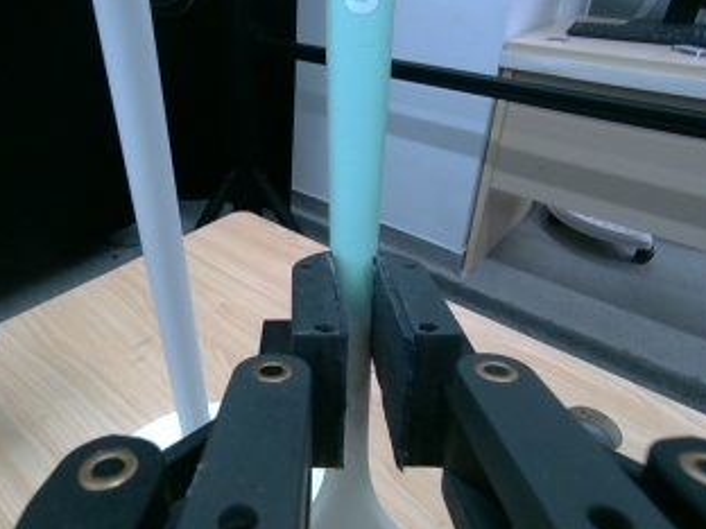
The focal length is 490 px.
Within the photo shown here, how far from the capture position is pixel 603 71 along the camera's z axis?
3.782 feet

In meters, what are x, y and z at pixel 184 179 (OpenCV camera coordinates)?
(-0.619, -0.311, 1.752)

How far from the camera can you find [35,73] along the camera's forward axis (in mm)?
1239

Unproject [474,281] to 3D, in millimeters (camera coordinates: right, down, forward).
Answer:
(372, 53, 1563)

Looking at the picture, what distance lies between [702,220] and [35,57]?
1.711 metres

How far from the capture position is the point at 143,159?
0.187 meters

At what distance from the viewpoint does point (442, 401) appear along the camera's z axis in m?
0.079

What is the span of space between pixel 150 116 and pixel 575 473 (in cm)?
17.9

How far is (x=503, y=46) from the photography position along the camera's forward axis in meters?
1.271

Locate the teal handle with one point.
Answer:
(358, 136)

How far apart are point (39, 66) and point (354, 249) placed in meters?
1.518

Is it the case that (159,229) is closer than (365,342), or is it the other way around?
(365,342)

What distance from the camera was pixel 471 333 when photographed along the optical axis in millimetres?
546

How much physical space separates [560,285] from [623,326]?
0.209 m

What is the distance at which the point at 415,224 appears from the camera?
5.459 feet

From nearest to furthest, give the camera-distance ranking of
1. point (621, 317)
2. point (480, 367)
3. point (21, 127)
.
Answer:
1. point (480, 367)
2. point (21, 127)
3. point (621, 317)

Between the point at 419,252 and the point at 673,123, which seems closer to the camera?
the point at 673,123

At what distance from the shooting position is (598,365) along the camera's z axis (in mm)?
1286
